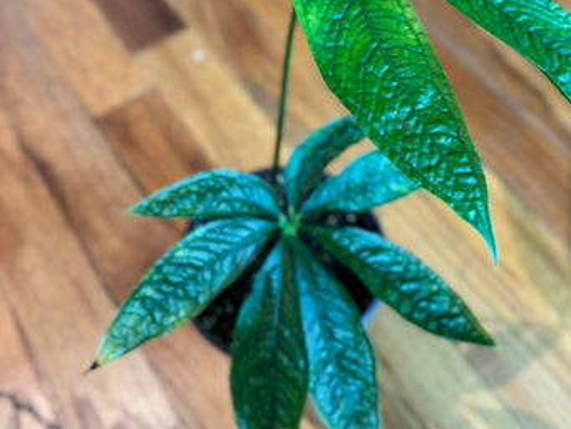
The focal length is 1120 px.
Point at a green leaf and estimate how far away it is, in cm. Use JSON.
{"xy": [384, 62], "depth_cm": 37.5}
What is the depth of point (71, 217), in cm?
73.0
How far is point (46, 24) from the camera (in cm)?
84.9
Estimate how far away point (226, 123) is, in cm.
78.2
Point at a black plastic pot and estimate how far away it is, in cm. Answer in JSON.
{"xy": [241, 287], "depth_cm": 60.0}
